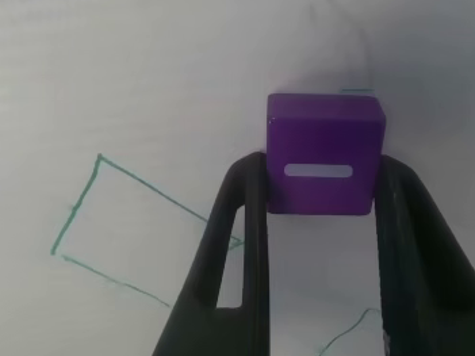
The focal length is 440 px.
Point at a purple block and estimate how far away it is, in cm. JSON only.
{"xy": [325, 126], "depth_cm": 10.8}
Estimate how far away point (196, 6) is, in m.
0.107
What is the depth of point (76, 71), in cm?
11.5
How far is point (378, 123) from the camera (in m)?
0.108
